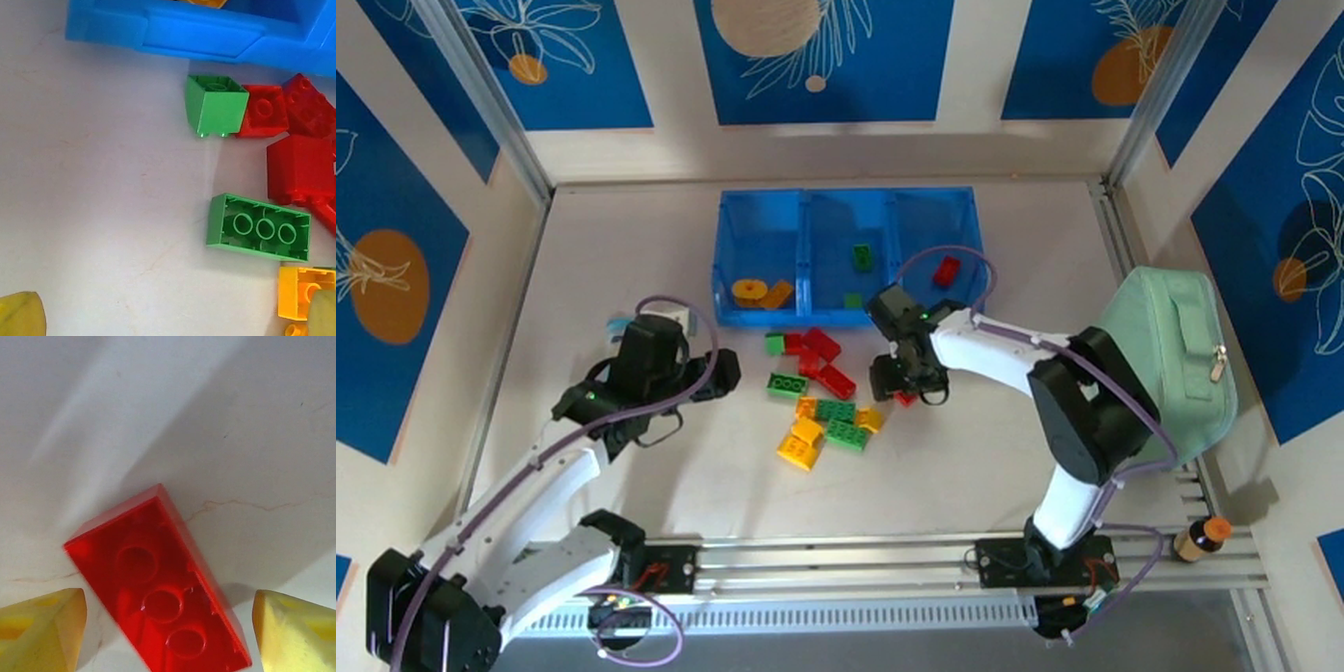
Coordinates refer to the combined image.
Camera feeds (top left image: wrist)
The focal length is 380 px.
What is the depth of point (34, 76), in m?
0.229
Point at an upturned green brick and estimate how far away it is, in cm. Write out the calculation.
Pixel: (259, 227)
Endpoints: (207, 218), (309, 237)
Size in pixels = sqrt((309 - 207)^2 + (237 - 218)^2) = 104 px
True size: about 6.7 cm
Distance from the camera = focal length * true size / size in pixels = 380 * 6.7 / 104 = 24.5 cm
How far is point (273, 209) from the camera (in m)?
0.240
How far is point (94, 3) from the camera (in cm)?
18.9
